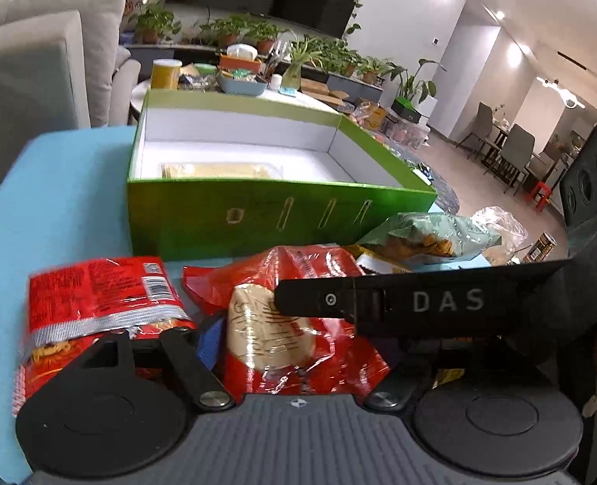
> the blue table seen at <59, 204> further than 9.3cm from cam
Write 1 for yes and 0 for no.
1
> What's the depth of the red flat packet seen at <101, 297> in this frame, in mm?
That's 127mm.
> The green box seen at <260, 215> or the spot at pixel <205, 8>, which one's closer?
The green box seen at <260, 215> is nearer the lens.
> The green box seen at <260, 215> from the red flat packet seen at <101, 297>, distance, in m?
That's roughly 0.119m.
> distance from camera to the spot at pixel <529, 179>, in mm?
I'd estimate 3836mm.
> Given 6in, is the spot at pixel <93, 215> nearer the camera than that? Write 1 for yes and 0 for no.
0
